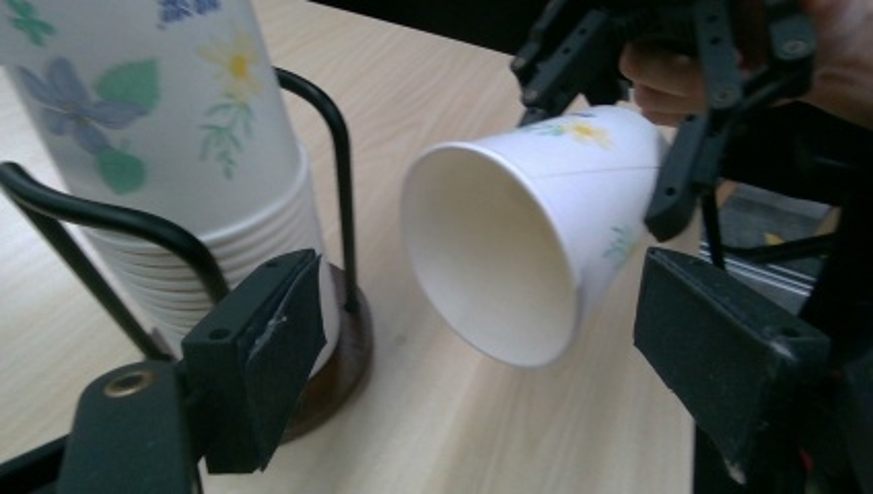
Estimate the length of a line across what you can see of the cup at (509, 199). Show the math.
True size ≈ 6.3 cm
Opposite edges: (433, 148), (616, 270)
Size in pixels = √((616 - 433)² + (270 - 148)²) = 220 px
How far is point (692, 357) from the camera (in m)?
0.079
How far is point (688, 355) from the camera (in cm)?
8.0
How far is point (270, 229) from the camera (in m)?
0.140
